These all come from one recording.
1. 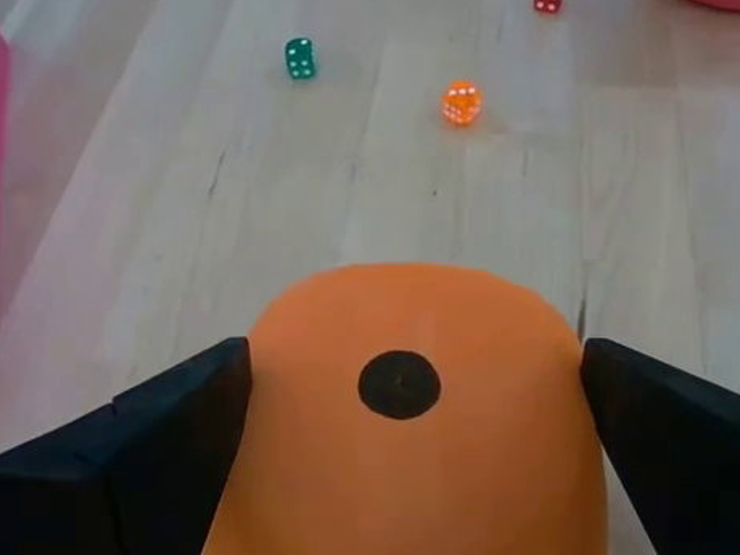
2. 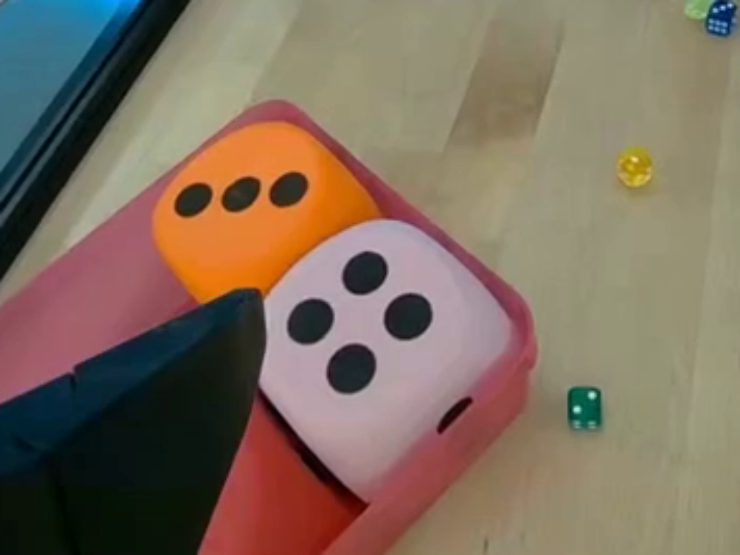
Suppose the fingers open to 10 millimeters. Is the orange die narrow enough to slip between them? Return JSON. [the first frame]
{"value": false}

